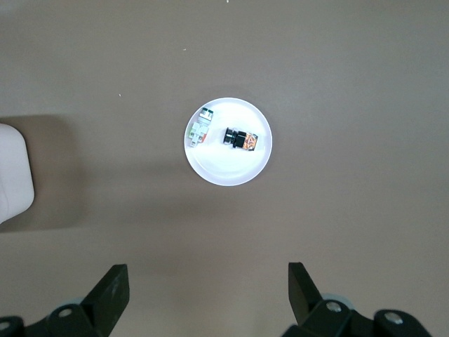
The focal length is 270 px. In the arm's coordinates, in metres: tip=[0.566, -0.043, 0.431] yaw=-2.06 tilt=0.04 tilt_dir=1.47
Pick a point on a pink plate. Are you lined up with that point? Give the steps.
Pink plate: pixel (227, 175)
Spot straight below the gripper: (227, 170)
Offset right in the picture ≈ 0.001 m
Offset up in the picture ≈ -0.011 m
Picture right, in the arm's axes = (cos(yaw), sin(yaw)) = (cos(-2.06), sin(-2.06)) = (-0.470, -0.883)
Picture up, in the arm's axes = (-sin(yaw), cos(yaw)) = (0.883, -0.470)
Move = offset right * picture right + offset up * picture up = 0.001 * (-0.470, -0.883) + (-0.011) * (0.883, -0.470) = (-0.010, 0.004) m
New position = tip + move = (0.566, -0.043) + (-0.010, 0.004) = (0.556, -0.039) m
Distance to move = sqrt((-0.010)^2 + 0.004^2) = 0.011 m
Lined up (within 0.02 m)? 0.011 < 0.02, so yes
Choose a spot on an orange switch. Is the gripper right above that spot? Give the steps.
Orange switch: pixel (239, 139)
Spot straight below the gripper: (227, 170)
Offset right in the picture ≈ 0.027 m
Offset up in the picture ≈ 0.068 m
Picture right, in the arm's axes = (cos(yaw), sin(yaw)) = (cos(-2.06), sin(-2.06)) = (-0.470, -0.883)
Picture up, in the arm's axes = (-sin(yaw), cos(yaw)) = (0.883, -0.470)
Move = offset right * picture right + offset up * picture up = 0.027 * (-0.470, -0.883) + 0.068 * (0.883, -0.470) = (0.047, -0.056) m
New position = tip + move = (0.566, -0.043) + (0.047, -0.056) = (0.613, -0.099) m
Distance to move = sqrt(0.047^2 + (-0.056)^2) = 0.073 m
Lined up (within 0.02 m)? 0.073 >= 0.02, so no
